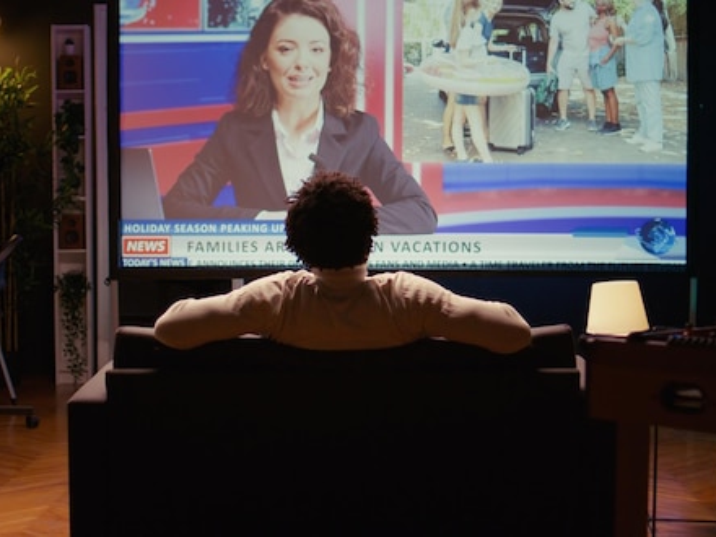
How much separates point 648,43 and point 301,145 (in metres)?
1.62

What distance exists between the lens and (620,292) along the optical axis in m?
3.92

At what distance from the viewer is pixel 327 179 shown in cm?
288

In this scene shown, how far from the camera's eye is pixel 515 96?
5571 mm

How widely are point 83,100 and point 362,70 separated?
1863mm

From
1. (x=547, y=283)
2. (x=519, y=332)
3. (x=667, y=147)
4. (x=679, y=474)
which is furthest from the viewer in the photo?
(x=547, y=283)

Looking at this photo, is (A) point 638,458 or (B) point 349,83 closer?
(A) point 638,458

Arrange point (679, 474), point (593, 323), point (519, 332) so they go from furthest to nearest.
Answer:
point (679, 474), point (593, 323), point (519, 332)

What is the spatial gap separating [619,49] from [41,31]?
3.32 metres

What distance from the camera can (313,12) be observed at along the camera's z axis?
5.55m

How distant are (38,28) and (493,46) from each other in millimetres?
2847

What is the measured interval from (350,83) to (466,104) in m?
0.53

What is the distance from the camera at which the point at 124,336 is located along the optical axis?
2.79 metres

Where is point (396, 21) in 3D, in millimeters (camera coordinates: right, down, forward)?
(172, -1109, 5560)

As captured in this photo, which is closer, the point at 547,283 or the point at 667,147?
the point at 667,147

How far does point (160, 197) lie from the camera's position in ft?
18.3

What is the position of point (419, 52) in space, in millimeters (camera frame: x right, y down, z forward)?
(275, -971, 5564)

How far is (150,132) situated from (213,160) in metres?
0.31

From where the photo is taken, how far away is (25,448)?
5190 mm

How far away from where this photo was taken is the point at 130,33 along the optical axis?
5501 mm

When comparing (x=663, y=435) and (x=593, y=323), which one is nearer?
(x=593, y=323)

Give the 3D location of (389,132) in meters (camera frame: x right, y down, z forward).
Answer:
(0.14, -0.61, 5.58)

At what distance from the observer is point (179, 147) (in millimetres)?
5561
